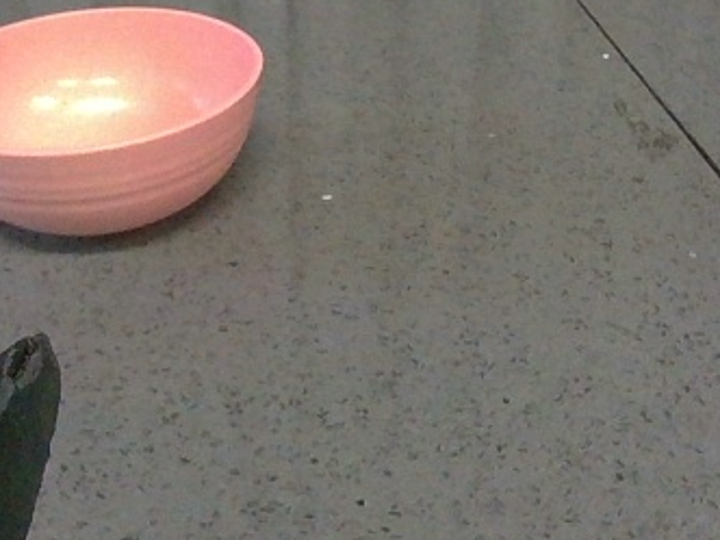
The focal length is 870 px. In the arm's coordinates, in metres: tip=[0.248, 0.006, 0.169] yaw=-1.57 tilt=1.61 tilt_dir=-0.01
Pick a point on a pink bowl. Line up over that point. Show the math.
Pink bowl: pixel (90, 122)
Going straight down, the gripper lands: below the image
Gap right in the image ≈ -0.112 m
Gap up in the image ≈ 0.279 m
Image right, in the arm's axes = (cos(yaw), sin(yaw)) = (cos(-1.57), sin(-1.57)) = (0.001, -1.000)
Image up, in the arm's axes = (-sin(yaw), cos(yaw)) = (1.000, 0.001)
Move = gap right * image right + gap up * image up = -0.112 * (0.001, -1.000) + 0.279 * (1.000, 0.001) = (0.279, 0.112) m
Target = tip + move = (0.248, 0.006) + (0.279, 0.112) = (0.527, 0.118) m
Length of the move = sqrt(0.279^2 + 0.112^2) = 0.301 m
Already lined up (within 0.02 m)? 0.301 >= 0.02, so no
